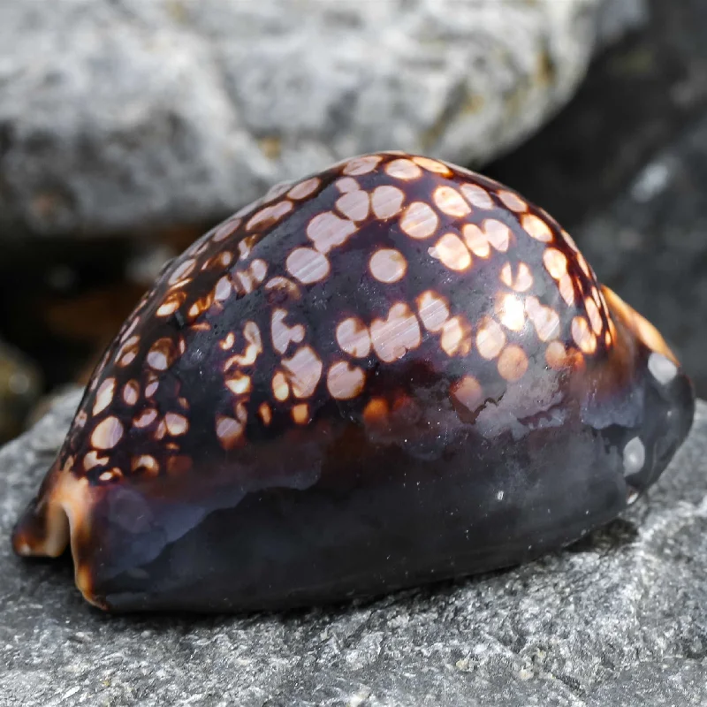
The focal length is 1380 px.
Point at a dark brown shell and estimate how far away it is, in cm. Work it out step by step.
Location: (359, 402)
Opposite edges: (19, 524), (645, 323)
Size in the image = sqrt((645 - 19)^2 + (524 - 323)^2) = 657 px
True size: about 6.8 cm
Depth = focal length * true size / size in the image = 1380 * 6.8 / 657 = 14.3 cm
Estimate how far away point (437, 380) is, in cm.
14.1
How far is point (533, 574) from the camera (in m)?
0.15
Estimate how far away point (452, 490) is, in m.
0.14
